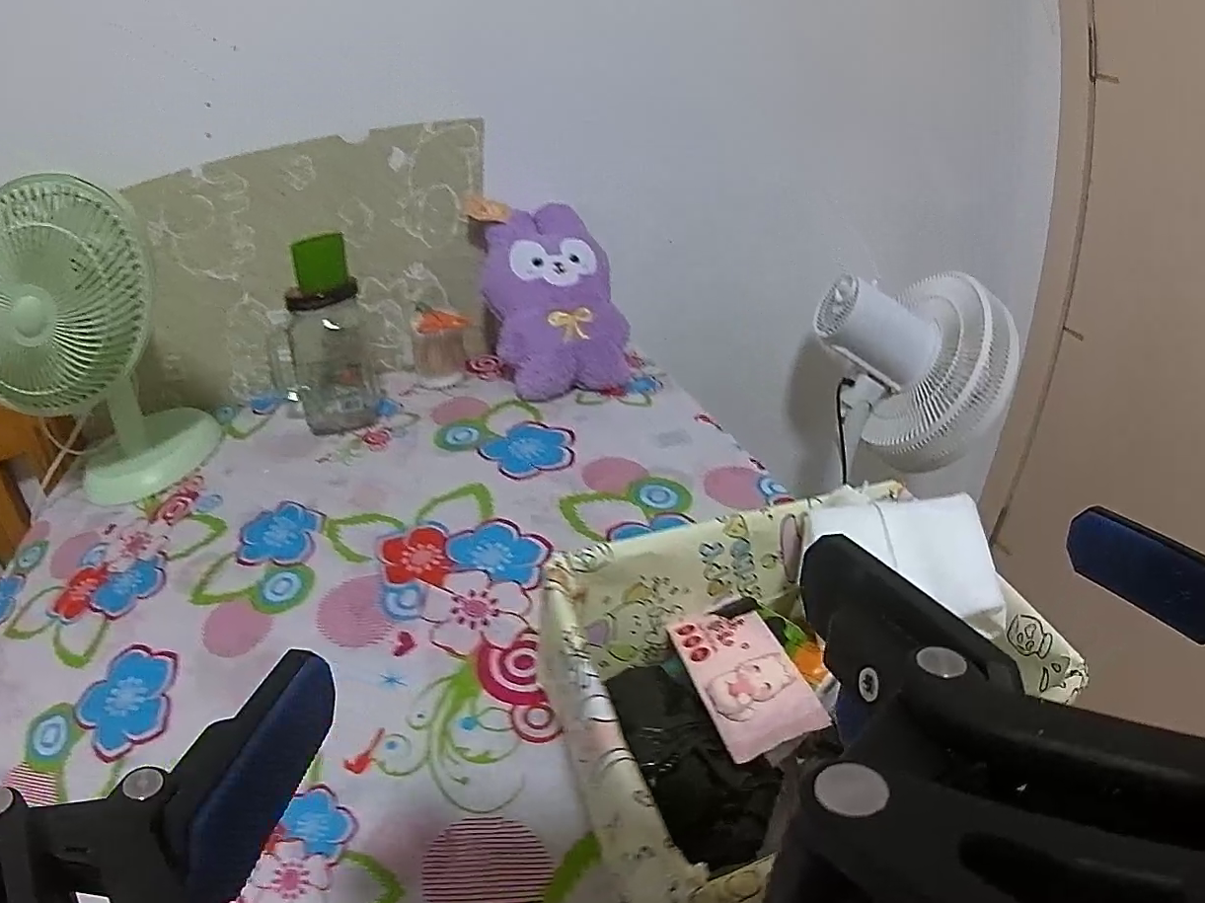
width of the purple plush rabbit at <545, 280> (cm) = 11.8
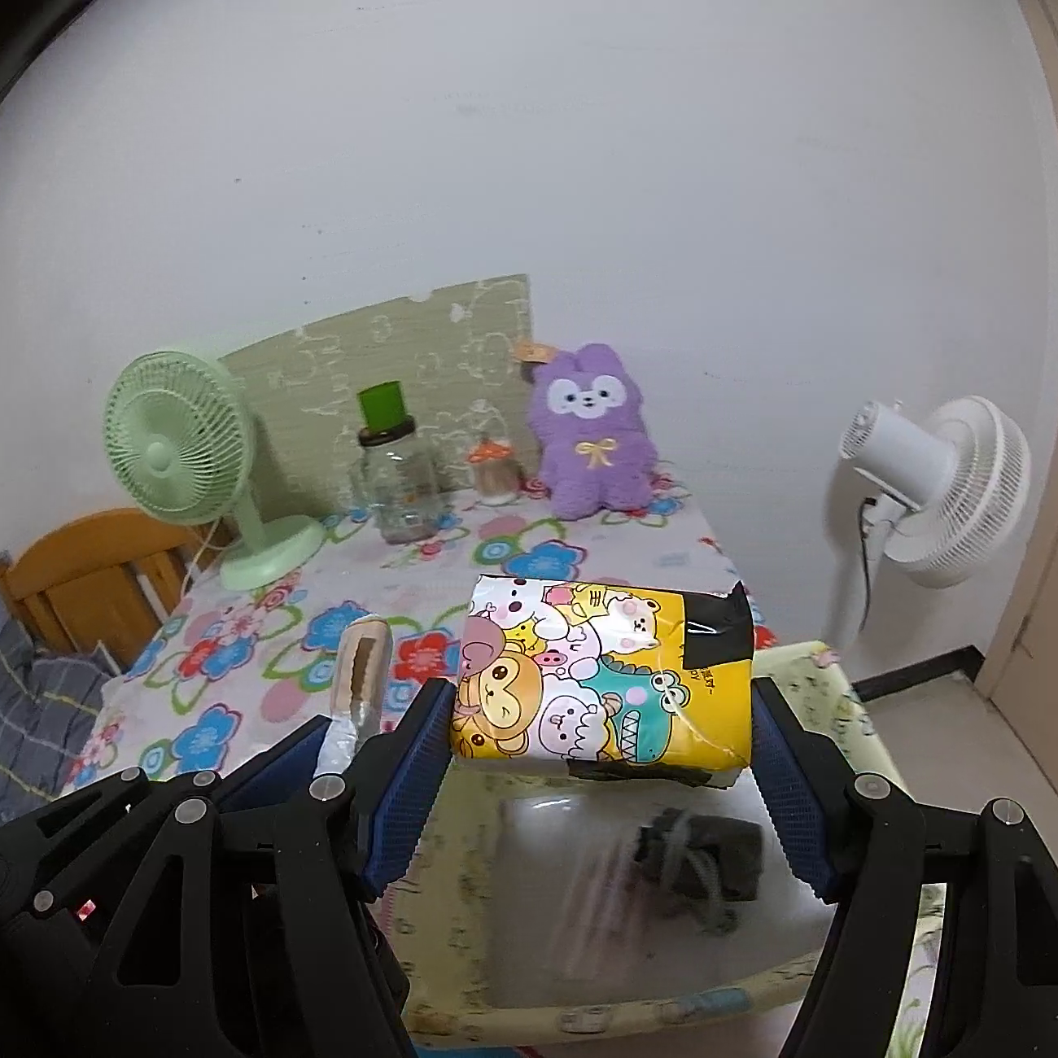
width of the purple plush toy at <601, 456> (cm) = 12.1
